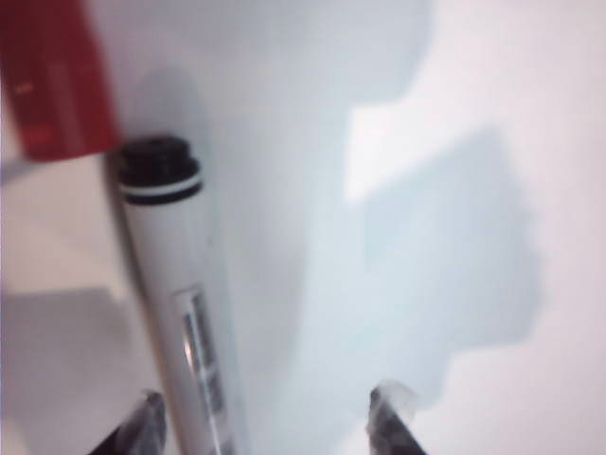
To line the hand up with the red cap at (x=56, y=85), how far left or right, and how far up or down? A rough figure will do. 34 mm left and 64 mm up
Estimate depth: the red cap at (x=56, y=85). A rough figure will do. 73 mm
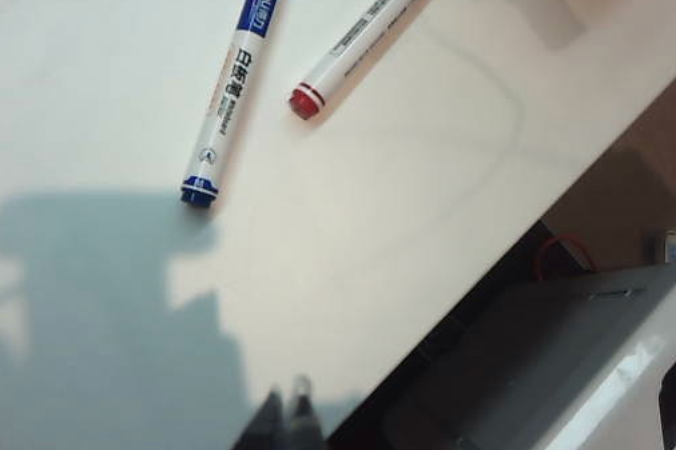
Estimate depth: the blue marker at (x=242, y=59). A rough figure will do. 269 mm
